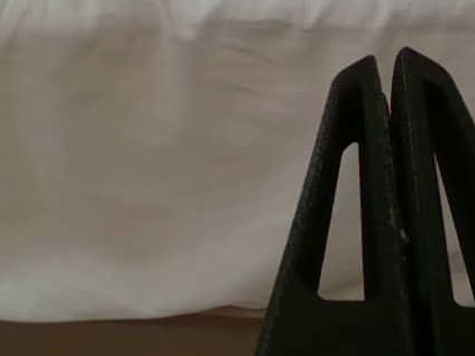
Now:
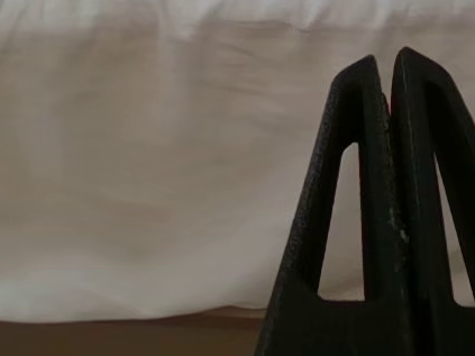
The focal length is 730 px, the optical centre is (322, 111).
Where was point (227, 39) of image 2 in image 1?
[229, 39]
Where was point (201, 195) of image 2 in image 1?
[202, 195]
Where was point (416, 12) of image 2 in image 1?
[417, 13]
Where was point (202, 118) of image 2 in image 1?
[204, 118]
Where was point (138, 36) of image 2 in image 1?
[141, 36]
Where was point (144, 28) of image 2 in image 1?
[146, 28]
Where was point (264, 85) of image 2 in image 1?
[266, 85]
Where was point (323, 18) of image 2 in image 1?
[325, 18]
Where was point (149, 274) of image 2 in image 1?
[150, 274]
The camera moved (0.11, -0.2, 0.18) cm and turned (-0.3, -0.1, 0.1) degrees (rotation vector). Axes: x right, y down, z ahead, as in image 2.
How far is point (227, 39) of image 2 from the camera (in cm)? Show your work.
Match in image 1: (229, 39)
Lens distortion: small
With the camera's turn undone = (229, 39) rotated by (0.3, 0.1, -0.1) degrees = (230, 35)
Shift in y = 35 - 39 = -4 px, too small to triangulate
Depth ≈ 36.1 cm
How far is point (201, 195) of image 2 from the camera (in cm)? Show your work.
Match in image 1: (202, 195)
Lens distortion: small
With the camera's turn undone = (202, 195) rotated by (0.3, 0.1, -0.1) degrees = (204, 191)
Shift in y = 191 - 195 = -4 px, too small to triangulate
Depth ≈ 41.8 cm
